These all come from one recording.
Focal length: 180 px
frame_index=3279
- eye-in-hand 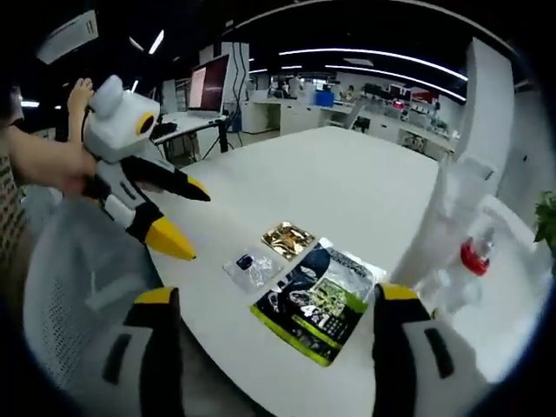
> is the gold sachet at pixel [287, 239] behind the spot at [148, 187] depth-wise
Yes.
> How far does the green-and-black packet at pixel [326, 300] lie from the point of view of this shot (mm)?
Approximately 196 millimeters.
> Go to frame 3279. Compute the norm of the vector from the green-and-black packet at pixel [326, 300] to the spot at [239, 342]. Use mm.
Approximately 114 millimeters.
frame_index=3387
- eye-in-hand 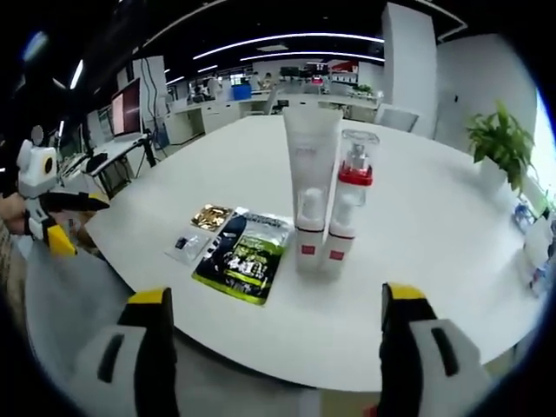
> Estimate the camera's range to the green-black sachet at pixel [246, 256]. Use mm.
Approximately 250 millimeters.
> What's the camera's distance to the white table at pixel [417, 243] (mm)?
Approximately 238 millimeters.
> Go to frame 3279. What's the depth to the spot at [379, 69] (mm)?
Approximately 3361 millimeters.
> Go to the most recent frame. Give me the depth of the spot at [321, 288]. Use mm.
Approximately 207 millimeters.
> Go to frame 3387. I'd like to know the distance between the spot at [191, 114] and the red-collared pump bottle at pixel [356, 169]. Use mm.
Approximately 4024 millimeters.
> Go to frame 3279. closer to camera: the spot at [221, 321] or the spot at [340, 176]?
The spot at [221, 321].
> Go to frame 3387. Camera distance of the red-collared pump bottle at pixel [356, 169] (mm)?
Approximately 170 millimeters.
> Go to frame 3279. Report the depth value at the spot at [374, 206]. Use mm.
Approximately 361 millimeters.
